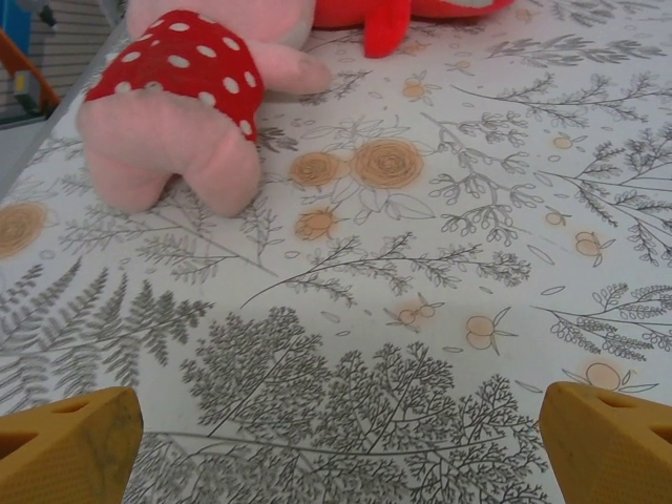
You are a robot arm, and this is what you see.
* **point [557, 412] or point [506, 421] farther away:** point [506, 421]
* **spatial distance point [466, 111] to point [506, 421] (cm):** 18
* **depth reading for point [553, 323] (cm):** 17
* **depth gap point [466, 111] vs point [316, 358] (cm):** 7
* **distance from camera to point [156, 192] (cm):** 22
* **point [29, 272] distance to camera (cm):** 21
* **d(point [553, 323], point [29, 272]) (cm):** 25
